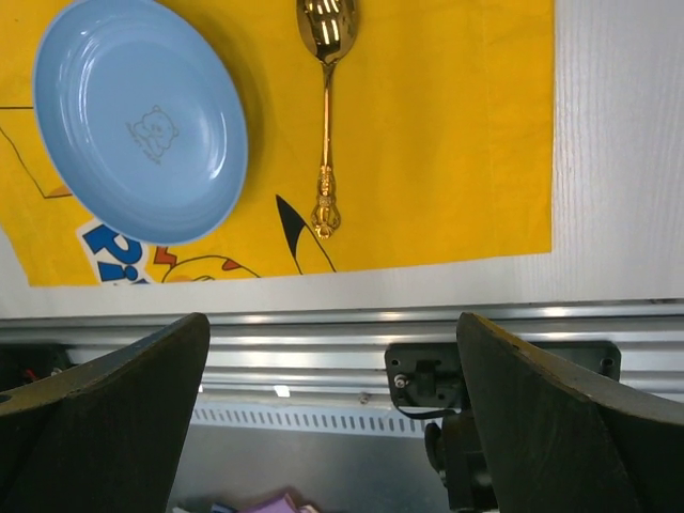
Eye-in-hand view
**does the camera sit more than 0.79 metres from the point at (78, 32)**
no

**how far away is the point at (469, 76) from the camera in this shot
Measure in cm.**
about 29.1 centimetres

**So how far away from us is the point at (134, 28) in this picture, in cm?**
about 32.2 centimetres

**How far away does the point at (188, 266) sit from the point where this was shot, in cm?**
about 41.9 centimetres

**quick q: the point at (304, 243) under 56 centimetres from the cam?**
yes

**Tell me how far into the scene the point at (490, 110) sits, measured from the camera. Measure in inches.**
about 11.7 inches

